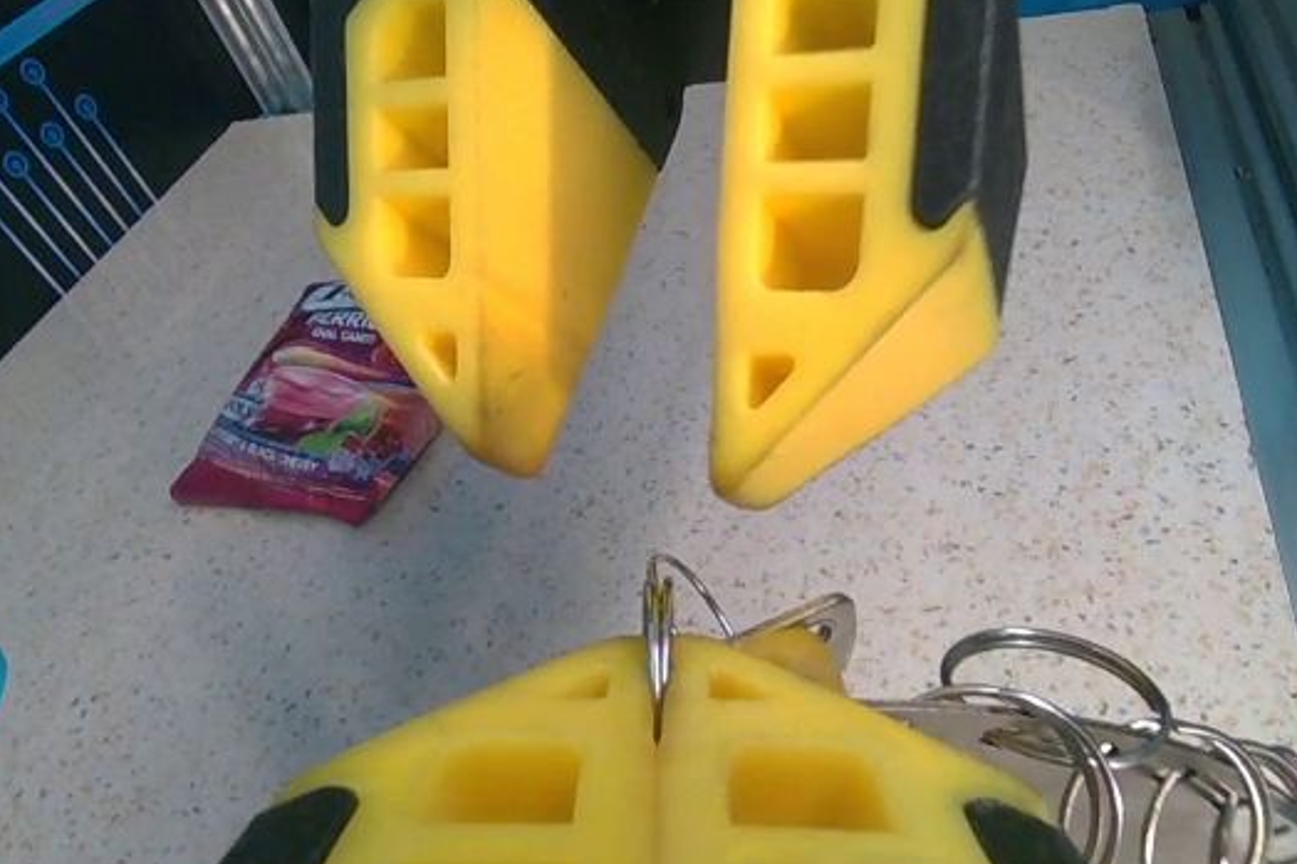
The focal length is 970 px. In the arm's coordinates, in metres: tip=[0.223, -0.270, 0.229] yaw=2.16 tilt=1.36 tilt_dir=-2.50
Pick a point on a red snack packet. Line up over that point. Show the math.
Red snack packet: pixel (325, 427)
Spot straight below the gripper: below the picture
Offset right in the picture ≈ -0.212 m
Offset up in the picture ≈ 0.268 m
Picture right, in the arm's axes = (cos(yaw), sin(yaw)) = (cos(2.16), sin(2.16)) = (-0.556, 0.831)
Picture up, in the arm's axes = (-sin(yaw), cos(yaw)) = (-0.831, -0.556)
Move = offset right × picture right + offset up × picture up = -0.212 × (-0.556, 0.831) + 0.268 × (-0.831, -0.556) = (-0.105, -0.325) m
Target = tip + move = (0.223, -0.270) + (-0.105, -0.325) = (0.118, -0.595) m
Length of the move = √((-0.105)² + (-0.325)²) = 0.342 m
Lined up before the move (within 0.02 m)? 0.342 ≥ 0.02, so no
